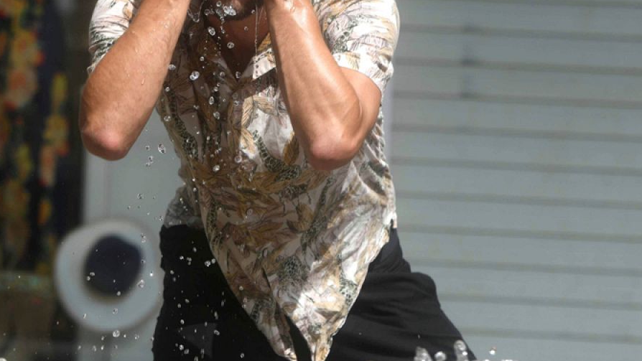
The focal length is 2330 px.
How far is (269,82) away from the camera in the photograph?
4.90m

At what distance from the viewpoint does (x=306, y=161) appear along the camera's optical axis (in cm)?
475

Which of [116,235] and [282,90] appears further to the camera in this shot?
[116,235]

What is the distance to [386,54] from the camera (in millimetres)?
4748

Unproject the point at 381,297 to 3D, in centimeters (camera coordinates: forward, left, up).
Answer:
(522, -14, -26)

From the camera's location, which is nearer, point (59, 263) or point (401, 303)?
point (401, 303)

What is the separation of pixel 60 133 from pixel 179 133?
5940 millimetres

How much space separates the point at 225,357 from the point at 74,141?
5.83 m

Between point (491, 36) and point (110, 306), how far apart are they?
214 centimetres

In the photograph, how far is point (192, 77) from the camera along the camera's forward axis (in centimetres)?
501

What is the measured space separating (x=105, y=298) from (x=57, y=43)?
126 centimetres

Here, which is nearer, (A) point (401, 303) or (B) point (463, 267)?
(A) point (401, 303)

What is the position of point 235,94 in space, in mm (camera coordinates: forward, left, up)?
(4912, 180, 182)

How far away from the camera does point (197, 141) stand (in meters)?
5.02

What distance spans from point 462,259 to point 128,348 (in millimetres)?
1820

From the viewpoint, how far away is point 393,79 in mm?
9742

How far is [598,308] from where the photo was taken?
992 centimetres

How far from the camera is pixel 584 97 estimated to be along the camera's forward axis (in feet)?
32.6

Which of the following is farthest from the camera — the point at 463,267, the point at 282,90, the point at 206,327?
the point at 463,267

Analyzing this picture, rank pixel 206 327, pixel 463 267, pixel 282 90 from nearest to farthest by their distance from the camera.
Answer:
pixel 282 90, pixel 206 327, pixel 463 267

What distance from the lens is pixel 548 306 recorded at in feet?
32.5

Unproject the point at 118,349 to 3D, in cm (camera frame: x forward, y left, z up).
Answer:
(1090, 95, -80)

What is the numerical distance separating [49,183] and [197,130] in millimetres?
6029
